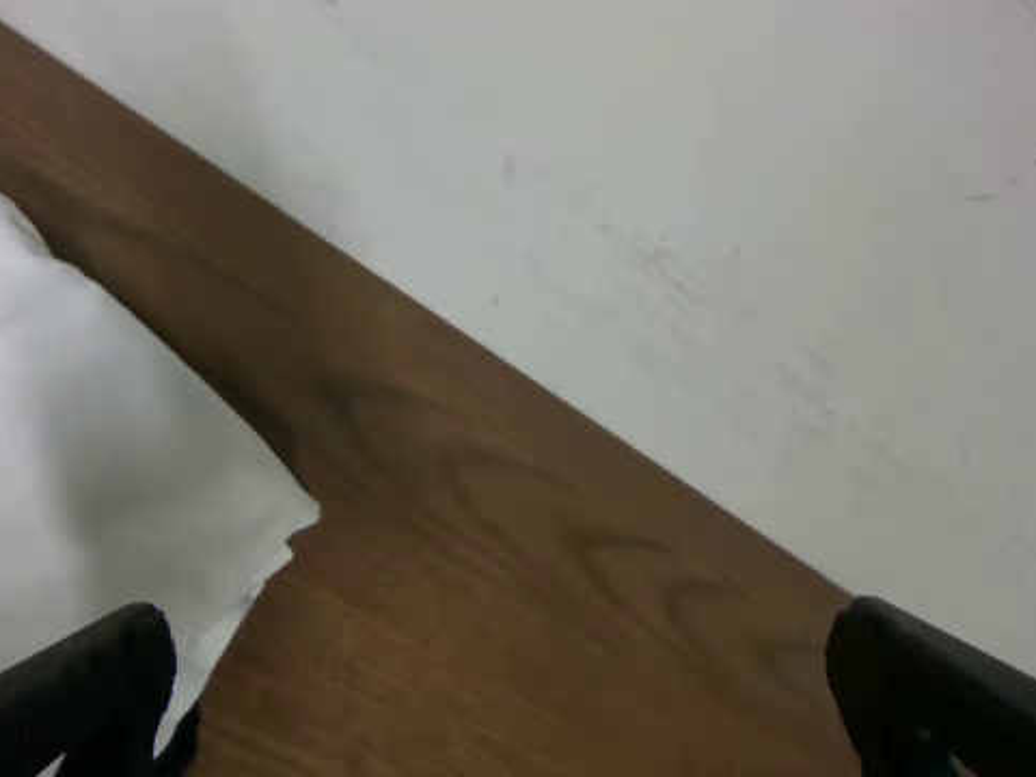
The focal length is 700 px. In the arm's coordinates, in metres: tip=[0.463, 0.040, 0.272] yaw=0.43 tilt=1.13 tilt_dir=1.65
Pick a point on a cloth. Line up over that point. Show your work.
Cloth: at (46, 484)
Spot straight below the gripper: (96, 755)
Error right in the picture: about -0.053 m
Error up in the picture: about 0.077 m
Picture right, in the arm's axes = (cos(yaw), sin(yaw)) = (cos(0.43), sin(0.43)) = (0.909, 0.417)
Picture up, in the arm's axes = (-sin(yaw), cos(yaw)) = (-0.417, 0.909)
Move = error right * picture right + error up * picture up = -0.053 * (0.909, 0.417) + 0.077 * (-0.417, 0.909) = (-0.080, 0.048) m
New position = tip + move = (0.463, 0.040) + (-0.080, 0.048) = (0.383, 0.088) m
Length of the move = sqrt((-0.080)^2 + 0.048^2) = 0.093 m
Lined up to begin with (within 0.02 m)? 0.093 >= 0.02, so no
